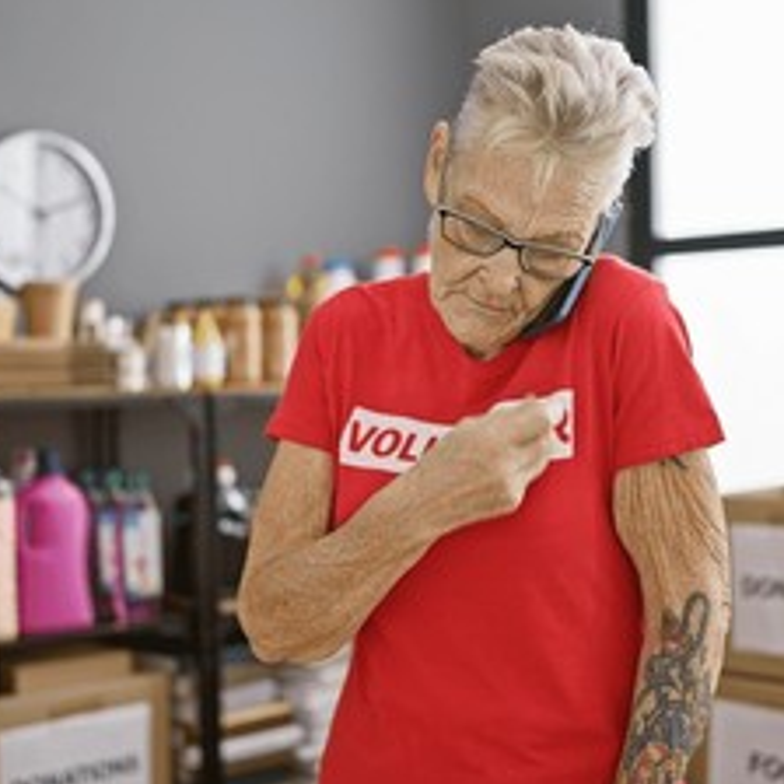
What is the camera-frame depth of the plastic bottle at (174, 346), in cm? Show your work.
Edges: (175, 312), (174, 391)
Physical span parallel to the image plane ≈ 18.3 cm
Span in the image = √((175 - 174)² + (391 - 312)²) = 79 px
Focal length ≈ 1410 px
Distance = focal length × physical span / span in the image = 1410 × 18.3 / 79 = 326.6 cm
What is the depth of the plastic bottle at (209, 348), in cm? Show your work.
Edges: (208, 307), (210, 390)
Physical span parallel to the image plane ≈ 19.6 cm
Span in the image = √((210 - 208)² + (390 - 307)²) = 83 px
Distance = focal length × physical span / span in the image = 1410 × 19.6 / 83 = 333.0 cm
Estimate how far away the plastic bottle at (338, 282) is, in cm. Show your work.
Edges: (328, 260), (328, 299)
Physical span parallel to the image plane ≈ 10.6 cm
Span in the image = 299 - 260 = 39 px
Distance = focal length × physical span / span in the image = 1410 × 10.6 / 39 = 383.2 cm
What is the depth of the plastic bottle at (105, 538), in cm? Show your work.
Edges: (101, 469), (115, 627)
Physical span parallel to the image plane ≈ 35.4 cm
Span in the image = √((115 - 101)² + (627 - 469)²) = 159 px
Distance = focal length × physical span / span in the image = 1410 × 35.4 / 159 = 313.9 cm
